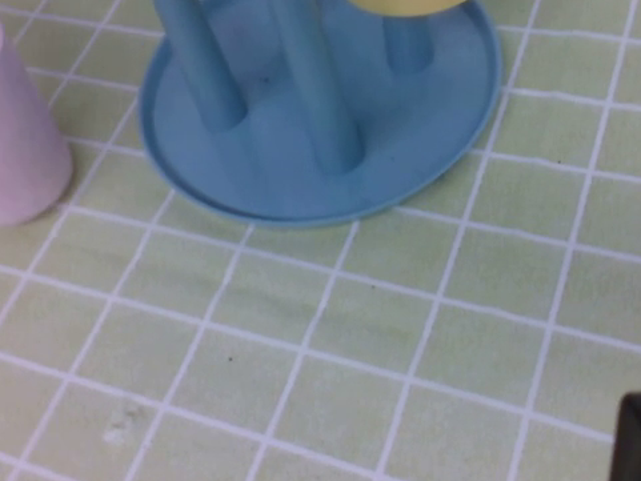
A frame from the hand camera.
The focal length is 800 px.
1. Distance from the surface at (201, 256) to the surface at (625, 273)? (in centimetres) No need to be exact. Reply in plain English.
20 centimeters or so.
2. closer one? the surface at (635, 348) / the surface at (571, 145)
Reply in plain English.
That's the surface at (635, 348).
3. Estimate how far from the lens the surface at (407, 52) is. (in centimetres) No need to be exact. Reply in plain English.
43 centimeters, roughly.
4. Distance from camera to the surface at (637, 228): does it exceed 50 centimeters? Answer yes or no.
No
5. Is the surface at (625, 273) nearer to the camera than the surface at (175, 95), or the other way round? Reply in plain English.
The surface at (625, 273), by the look of it.
